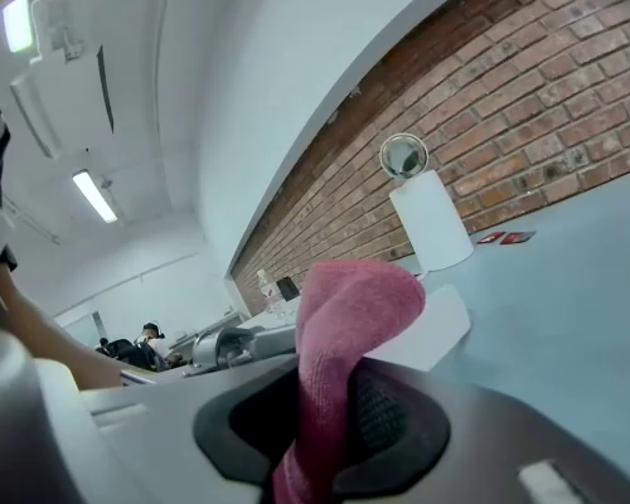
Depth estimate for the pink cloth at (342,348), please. Close to 3.2 in.
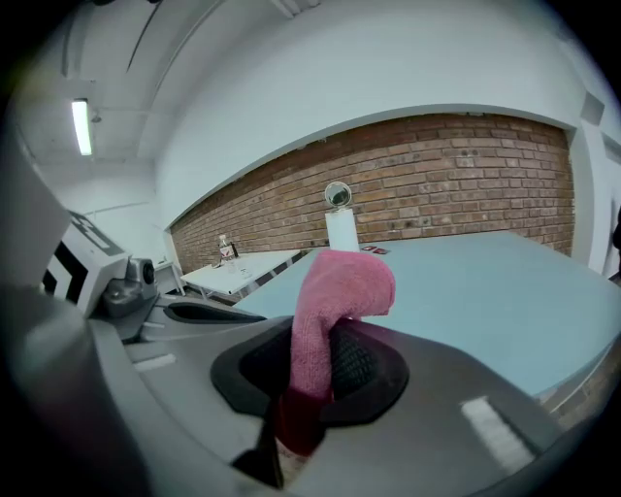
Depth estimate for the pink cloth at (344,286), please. Close to 3.7 in.
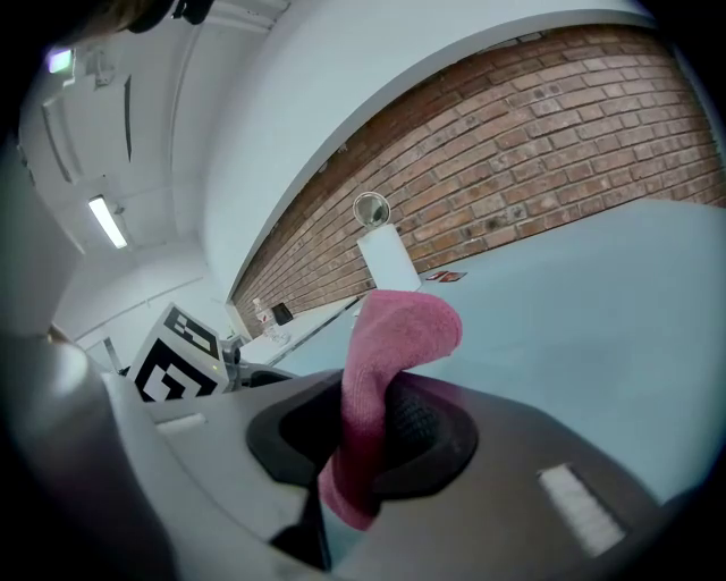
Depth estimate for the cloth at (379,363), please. Close to 3.3 in.
